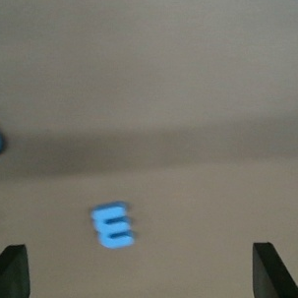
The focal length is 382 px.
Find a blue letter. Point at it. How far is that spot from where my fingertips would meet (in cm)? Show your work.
Where the fingertips would meet: at (141, 249), depth ≈ 16.4 cm
Blue letter: at (112, 224), depth ≈ 28.9 cm
Forward = object depth - fingertip depth = 28.9 - 16.4 = 12.5 cm
Right of the fingertips ≈ -3.0 cm
Down from the fingertips ≈ 2.7 cm
Total distance = sqrt(forward^2 + right^2 + down^2) = sqrt(12.5^2 + (-3.0)^2 + 2.7^2) = 13.1 cm
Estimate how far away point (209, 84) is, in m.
0.262
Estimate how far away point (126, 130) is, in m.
0.269
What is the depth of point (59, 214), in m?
0.288
